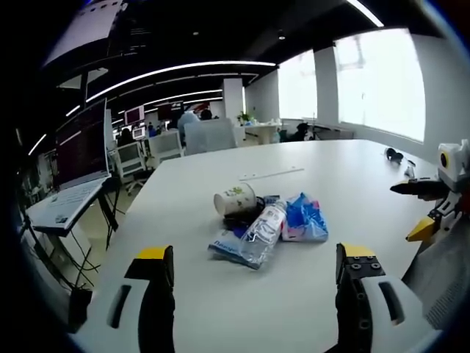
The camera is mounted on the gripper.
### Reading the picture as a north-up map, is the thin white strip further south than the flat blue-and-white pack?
no

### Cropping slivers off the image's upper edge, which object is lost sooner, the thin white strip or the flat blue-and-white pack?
the thin white strip

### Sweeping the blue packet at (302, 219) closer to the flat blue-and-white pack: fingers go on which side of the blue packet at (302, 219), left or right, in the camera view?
right

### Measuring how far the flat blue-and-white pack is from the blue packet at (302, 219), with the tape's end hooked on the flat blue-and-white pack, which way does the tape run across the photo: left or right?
right

